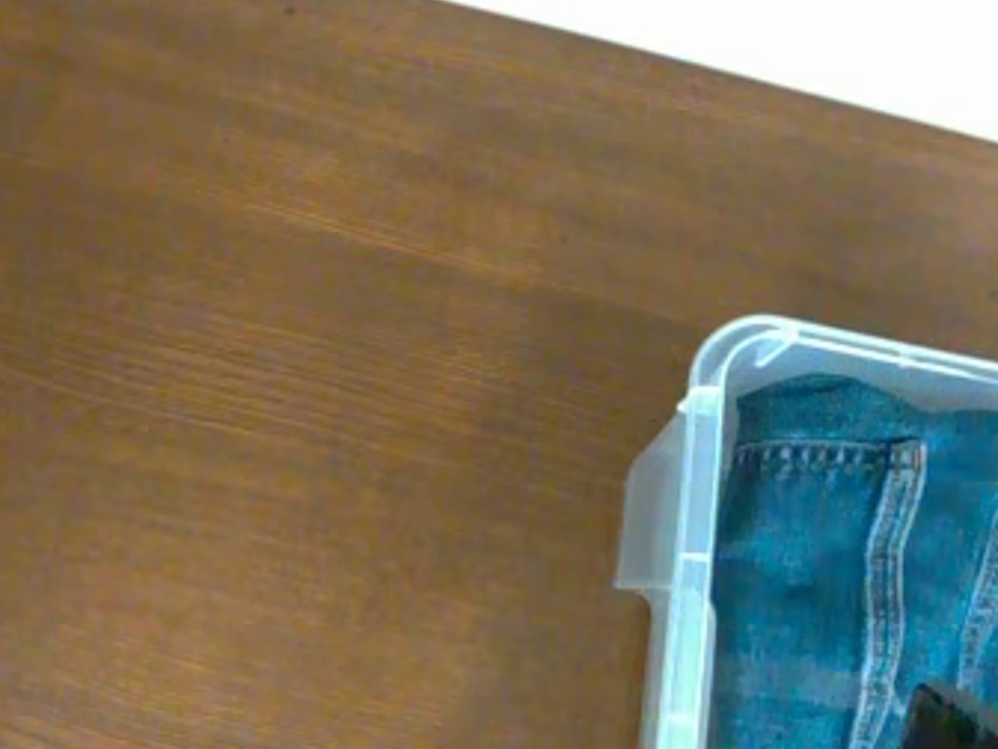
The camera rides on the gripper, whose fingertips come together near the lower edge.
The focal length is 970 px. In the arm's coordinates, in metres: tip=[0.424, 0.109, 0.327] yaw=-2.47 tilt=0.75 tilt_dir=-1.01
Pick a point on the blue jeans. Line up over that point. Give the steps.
Blue jeans: at (963, 548)
Spot straight below the gripper: (347, 697)
Offset right in the image ~ 0.213 m
Offset up in the image ~ 0.053 m
Image right, in the arm's axes = (cos(yaw), sin(yaw)) = (cos(-2.47), sin(-2.47)) = (-0.783, -0.622)
Image up, in the arm's axes = (-sin(yaw), cos(yaw)) = (0.622, -0.783)
Move = offset right * image right + offset up * image up = 0.213 * (-0.783, -0.622) + 0.053 * (0.622, -0.783) = (-0.134, -0.174) m
Goal = tip + move = (0.424, 0.109) + (-0.134, -0.174) = (0.290, -0.065) m
Distance to move = sqrt((-0.134)**2 + (-0.174)**2) = 0.220 m
Lined up already (within 0.02 m)? 0.220 >= 0.02, so no
